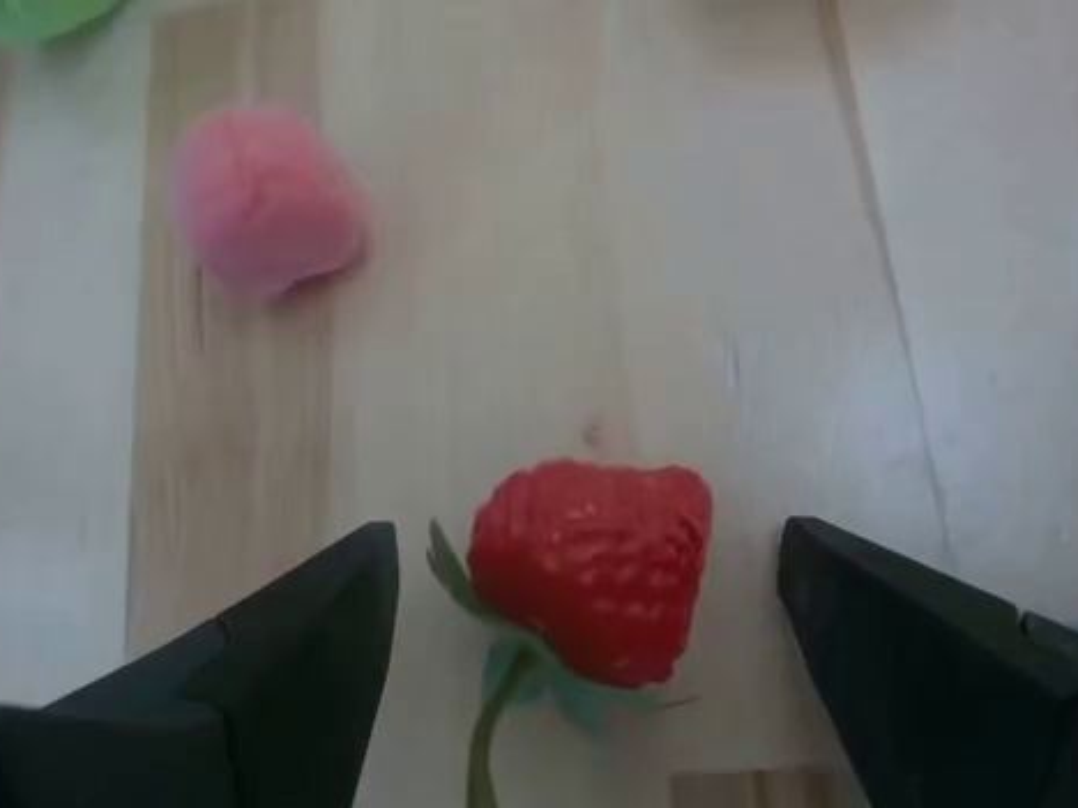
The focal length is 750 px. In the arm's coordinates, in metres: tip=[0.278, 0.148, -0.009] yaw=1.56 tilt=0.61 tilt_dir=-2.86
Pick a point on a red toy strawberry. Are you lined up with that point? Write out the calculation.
Red toy strawberry: at (588, 553)
Where the gripper would land if lowered straight down: (593, 546)
Gap right in the picture ≈ 0.001 m
Gap up in the picture ≈ -0.001 m
Picture right, in the arm's axes = (cos(yaw), sin(yaw)) = (cos(1.56), sin(1.56)) = (0.011, 1.000)
Picture up, in the arm's axes = (-sin(yaw), cos(yaw)) = (-1.000, 0.011)
Move = gap right × picture right + gap up × picture up = 0.001 × (0.011, 1.000) + (-0.001) × (-1.000, 0.011) = (0.001, 0.001) m
Goal = tip + move = (0.278, 0.148) + (0.001, 0.001) = (0.279, 0.149) m
Length of the move = √(0.001² + 0.001²) = 0.001 m
Lined up (within 0.02 m)? 0.001 < 0.02, so yes
